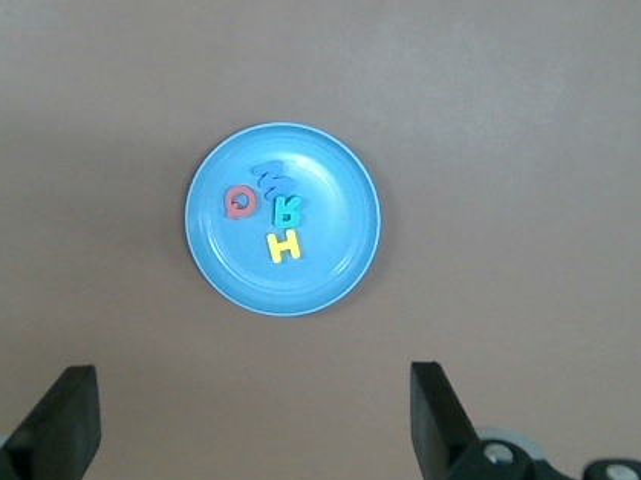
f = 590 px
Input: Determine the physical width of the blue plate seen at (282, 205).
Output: I'd put it at 0.198 m.
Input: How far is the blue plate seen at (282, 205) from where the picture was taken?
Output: It's roughly 0.614 m from the lens.
